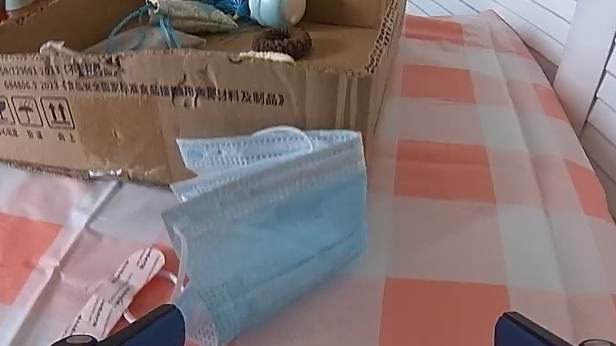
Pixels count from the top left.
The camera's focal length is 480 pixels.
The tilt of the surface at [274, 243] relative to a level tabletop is 55°.
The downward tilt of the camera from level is 38°.
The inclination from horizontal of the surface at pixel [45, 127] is 89°.
